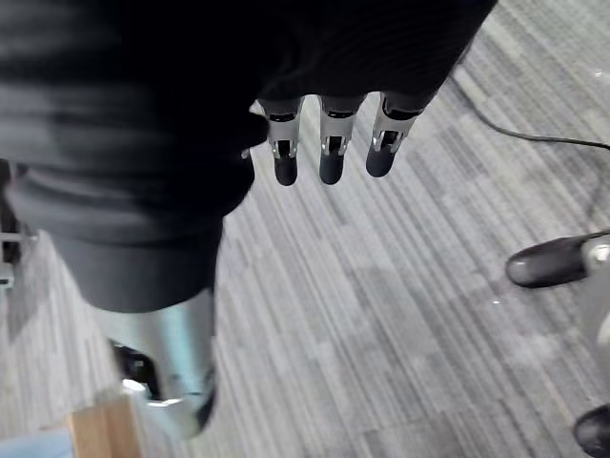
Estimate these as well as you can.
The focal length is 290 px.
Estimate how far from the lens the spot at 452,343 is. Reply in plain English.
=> The spot at 452,343 sits about 55.9 centimetres away.
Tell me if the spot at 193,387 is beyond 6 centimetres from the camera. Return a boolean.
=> True
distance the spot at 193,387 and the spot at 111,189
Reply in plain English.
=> About 8.6 centimetres.
